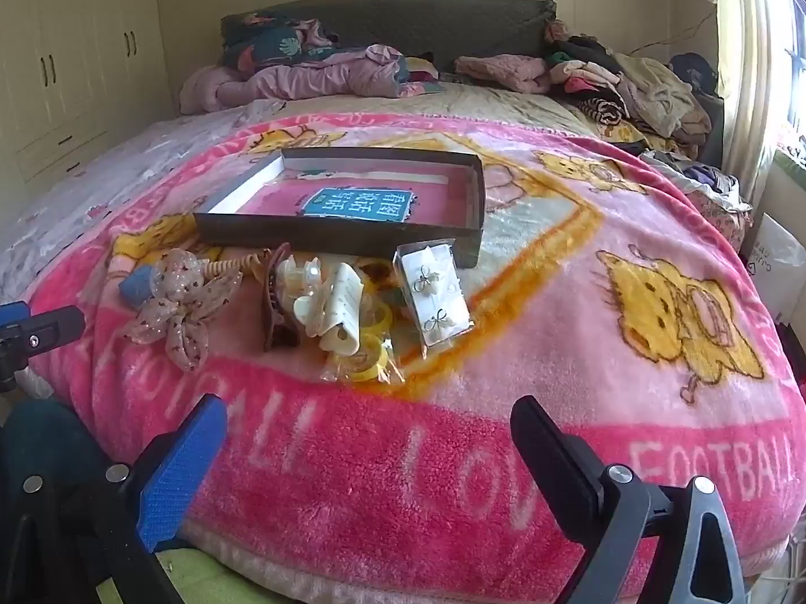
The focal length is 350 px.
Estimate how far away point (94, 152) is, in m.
1.71
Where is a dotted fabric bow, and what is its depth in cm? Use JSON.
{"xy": [186, 299], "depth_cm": 26.5}
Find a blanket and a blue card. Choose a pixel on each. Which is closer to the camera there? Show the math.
Blanket: at (392, 502), depth ≈ 17.3 cm
Blue card: at (364, 204), depth ≈ 39.9 cm
Compare the depths: 17.3 < 39.9
Closer: blanket
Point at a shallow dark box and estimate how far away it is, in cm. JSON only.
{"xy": [357, 237], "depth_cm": 31.1}
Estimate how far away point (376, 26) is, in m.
1.61
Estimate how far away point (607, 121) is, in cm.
116.1
